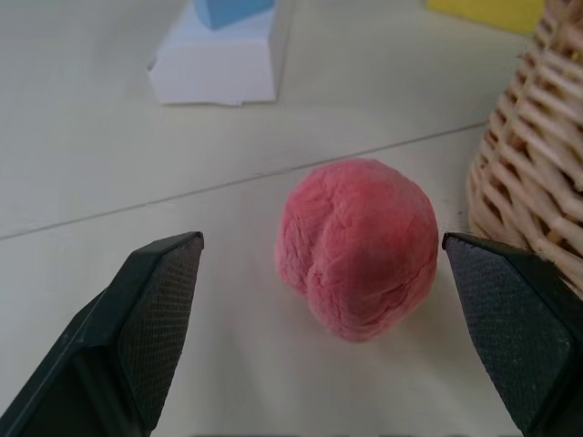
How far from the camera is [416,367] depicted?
0.124 m

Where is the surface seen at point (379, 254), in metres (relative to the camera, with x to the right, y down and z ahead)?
(0.025, 0.010, 0.103)

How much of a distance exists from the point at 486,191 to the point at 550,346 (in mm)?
92

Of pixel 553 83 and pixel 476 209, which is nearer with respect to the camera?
pixel 553 83

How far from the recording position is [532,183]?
11.7 centimetres

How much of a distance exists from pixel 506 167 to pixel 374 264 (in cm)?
6.8

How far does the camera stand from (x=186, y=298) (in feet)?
0.302

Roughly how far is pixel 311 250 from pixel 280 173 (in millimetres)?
90

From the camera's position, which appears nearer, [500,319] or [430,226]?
[500,319]

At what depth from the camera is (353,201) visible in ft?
0.353

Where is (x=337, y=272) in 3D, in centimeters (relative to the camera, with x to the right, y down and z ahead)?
(1.4, 1.5, 10.7)

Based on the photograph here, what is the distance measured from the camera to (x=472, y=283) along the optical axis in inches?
3.45

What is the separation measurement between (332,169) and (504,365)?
7.1cm

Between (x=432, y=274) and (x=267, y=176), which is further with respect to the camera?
(x=267, y=176)

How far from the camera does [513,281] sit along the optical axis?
0.236 ft

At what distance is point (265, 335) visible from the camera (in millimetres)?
135

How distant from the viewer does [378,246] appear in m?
0.103

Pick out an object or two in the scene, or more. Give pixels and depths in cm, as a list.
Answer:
- peach (356, 245): 10.4 cm
